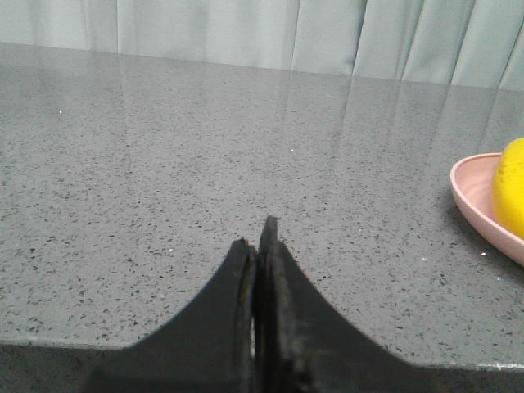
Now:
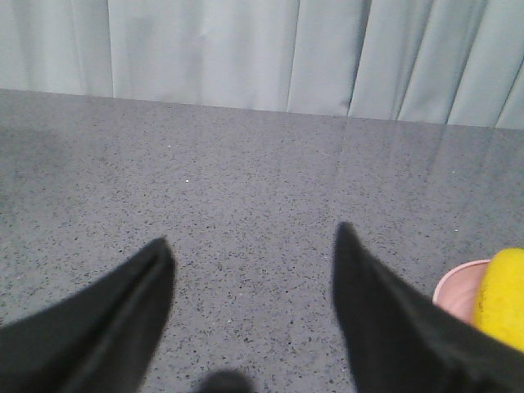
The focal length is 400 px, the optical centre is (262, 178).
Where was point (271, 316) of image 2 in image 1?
[284, 193]
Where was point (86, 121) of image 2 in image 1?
[91, 66]
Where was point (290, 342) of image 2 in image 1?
[304, 211]
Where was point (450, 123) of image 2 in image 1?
[454, 83]
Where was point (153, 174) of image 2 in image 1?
[159, 101]
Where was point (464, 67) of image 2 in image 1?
[467, 26]
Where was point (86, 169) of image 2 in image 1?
[91, 95]
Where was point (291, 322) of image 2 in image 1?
[305, 198]
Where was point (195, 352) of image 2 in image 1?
[207, 212]
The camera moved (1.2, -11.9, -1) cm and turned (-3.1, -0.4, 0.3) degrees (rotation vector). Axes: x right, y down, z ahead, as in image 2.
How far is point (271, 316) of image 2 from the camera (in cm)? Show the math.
Match in image 1: (284, 193)
Lens distortion: small
Corrected for the turn = (284, 193) rotated by (3.1, 0.4, -0.3) degrees = (287, 171)
Disparity in y = 171 - 316 = -145 px
Pixels from centre = 171 - 178 = -7 px
Depth = (focal length * move down - pixels from centre * move ahead) / disparity = (400 * (-11.9) - (-7) * (-1)) / (-145) = (-4760 - 7) / (-145) = -4767 / (-145) = 32.9 cm
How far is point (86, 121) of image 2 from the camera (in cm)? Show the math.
Match in image 1: (91, 66)
Lens distortion: small
Corrected for the turn = (91, 66) rotated by (3.1, 0.4, -0.3) degrees = (91, 44)
Disparity in y = 44 - 121 = -77 px
Pixels from centre = 44 - 178 = -134 px
Depth = (focal length * move down - pixels from centre * move ahead) / disparity = (400 * (-11.9) - (-134) * (-1)) / (-77) = (-4760 - 134) / (-77) = -4894 / (-77) = 63.6 cm
